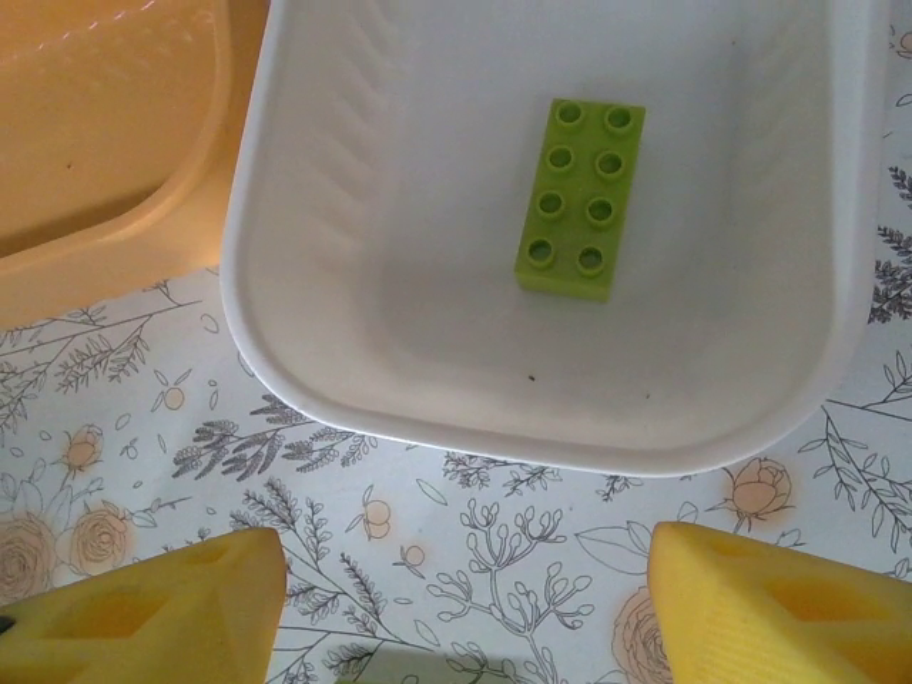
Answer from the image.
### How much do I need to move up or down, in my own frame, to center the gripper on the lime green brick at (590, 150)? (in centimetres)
Offset is 5.1 cm up.

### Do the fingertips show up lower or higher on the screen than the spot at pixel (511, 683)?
The fingertips are higher in the photo.

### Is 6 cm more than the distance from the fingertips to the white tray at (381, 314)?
No

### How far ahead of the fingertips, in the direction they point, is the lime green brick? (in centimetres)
12.5 cm.

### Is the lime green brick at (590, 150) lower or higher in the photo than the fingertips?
In the photo, the lime green brick at (590, 150) appears higher than the fingertips.

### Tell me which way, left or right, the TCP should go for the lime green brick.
I'm going with right.

